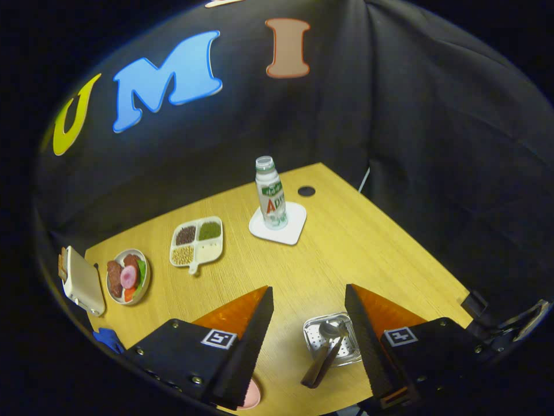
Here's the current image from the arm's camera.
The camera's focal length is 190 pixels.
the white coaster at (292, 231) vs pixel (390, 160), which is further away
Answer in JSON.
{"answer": "pixel (390, 160)"}

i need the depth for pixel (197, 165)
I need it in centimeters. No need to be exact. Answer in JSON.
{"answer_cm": 53}

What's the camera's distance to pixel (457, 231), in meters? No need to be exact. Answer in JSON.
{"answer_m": 0.48}

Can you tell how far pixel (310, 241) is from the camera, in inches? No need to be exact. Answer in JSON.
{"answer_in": 17}

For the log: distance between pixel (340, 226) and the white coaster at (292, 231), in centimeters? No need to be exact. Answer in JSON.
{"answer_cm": 12}

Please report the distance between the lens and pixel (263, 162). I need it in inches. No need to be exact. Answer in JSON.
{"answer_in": 15}

